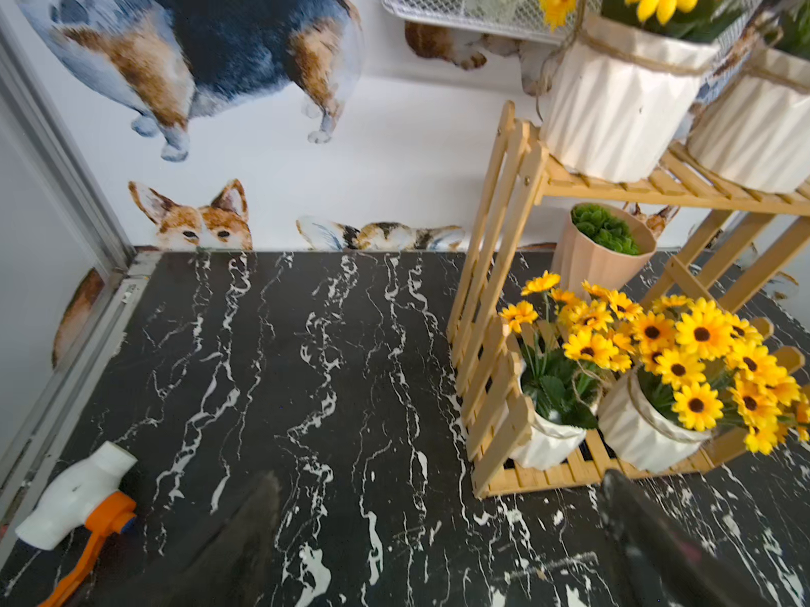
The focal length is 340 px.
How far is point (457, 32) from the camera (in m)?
0.42
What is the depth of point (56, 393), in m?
0.37
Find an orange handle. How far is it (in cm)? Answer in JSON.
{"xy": [71, 582], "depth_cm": 25.2}
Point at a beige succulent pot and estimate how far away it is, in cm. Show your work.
Position in the image: (583, 260)
Opposite edges: (563, 229), (634, 276)
Size in pixels = sqrt((634 - 563)**2 + (276 - 229)**2) = 85 px
Physical size ~ 12.1 cm
Depth = focal length * physical size / size in pixels = 340 * 12.1 / 85 = 48.4 cm
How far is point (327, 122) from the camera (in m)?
0.46
